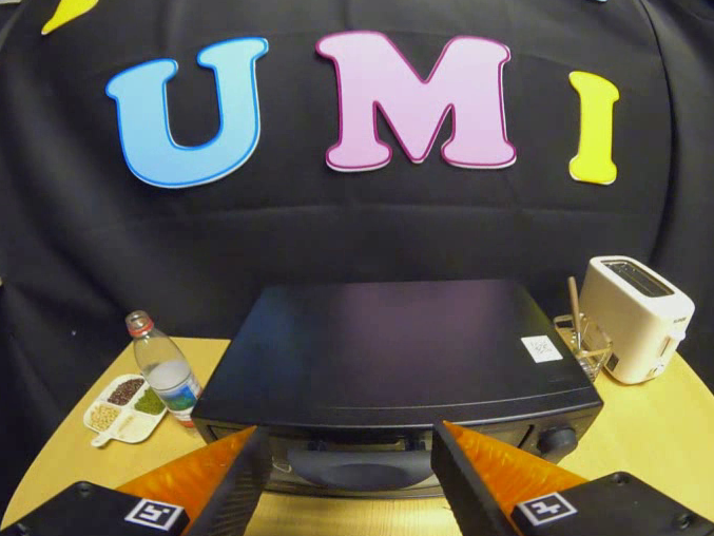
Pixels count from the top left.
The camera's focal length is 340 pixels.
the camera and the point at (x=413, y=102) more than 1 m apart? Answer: No
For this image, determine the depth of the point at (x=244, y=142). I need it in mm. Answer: Around 543 mm
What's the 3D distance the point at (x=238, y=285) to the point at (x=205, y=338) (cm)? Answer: Around 19.9 cm
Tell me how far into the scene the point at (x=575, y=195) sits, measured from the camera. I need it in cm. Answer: Around 60.4 cm
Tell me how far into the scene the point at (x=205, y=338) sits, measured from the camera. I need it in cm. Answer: Around 73.4 cm
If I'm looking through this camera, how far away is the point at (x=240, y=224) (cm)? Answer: Around 61.5 cm
